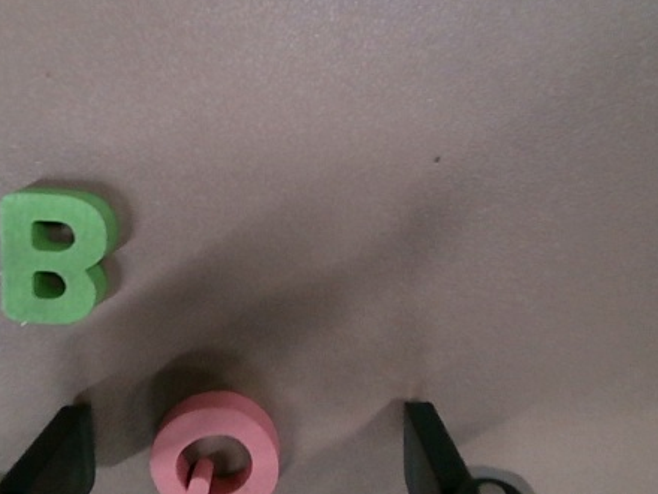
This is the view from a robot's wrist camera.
Q: What's the left-right and up-down distance between where the gripper is pointing and the green letter near column 51, row 279? Use cm.
A: Left 4.6 cm, up 4.5 cm
